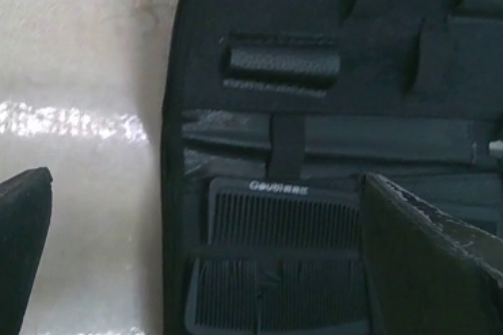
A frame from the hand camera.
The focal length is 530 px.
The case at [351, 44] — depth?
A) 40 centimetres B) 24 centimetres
B)
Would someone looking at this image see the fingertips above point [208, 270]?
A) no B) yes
B)
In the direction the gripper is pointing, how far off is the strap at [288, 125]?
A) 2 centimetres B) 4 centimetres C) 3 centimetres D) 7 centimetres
D)
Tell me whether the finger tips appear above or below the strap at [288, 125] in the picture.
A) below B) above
A)
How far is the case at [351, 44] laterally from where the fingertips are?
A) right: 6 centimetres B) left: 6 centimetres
A)
